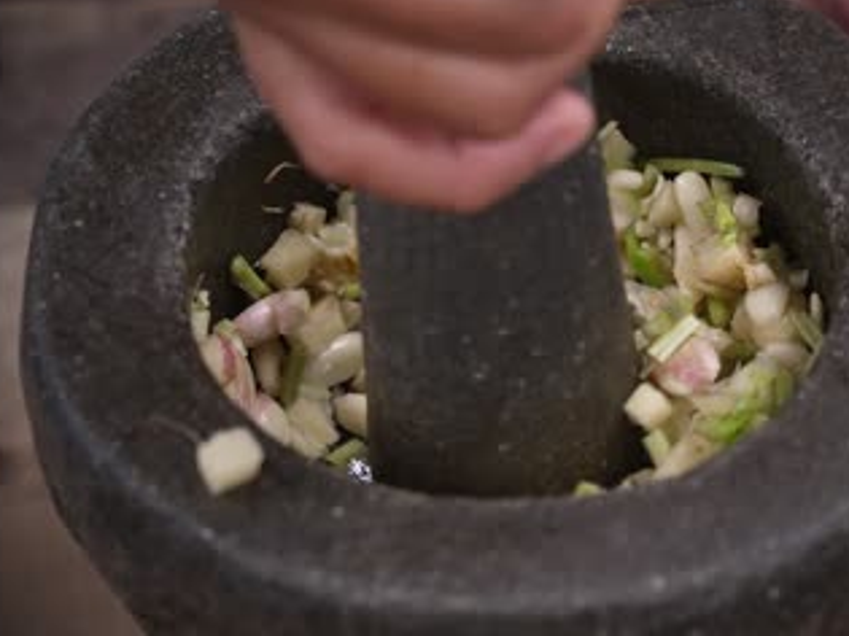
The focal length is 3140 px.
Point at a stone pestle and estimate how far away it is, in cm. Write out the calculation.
Location: (499, 340)
Endpoints: (486, 494), (521, 187)
Size in pixels = √((521 - 486)² + (494 - 187)²) = 309 px
Real size ≈ 5.7 cm
Depth = focal length × real size / size in pixels = 3140 × 5.7 / 309 = 57.9 cm
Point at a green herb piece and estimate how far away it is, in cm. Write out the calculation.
Location: (696, 165)
Endpoints: (648, 163), (742, 171)
Size in pixels = √((742 - 648)² + (171 - 163)²) = 94 px
Real size ≈ 1.9 cm
Depth = focal length × real size / size in pixels = 3140 × 1.9 / 94 = 63.5 cm
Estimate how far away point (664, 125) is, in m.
0.649
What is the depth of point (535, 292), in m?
0.574
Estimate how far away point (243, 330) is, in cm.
63.3
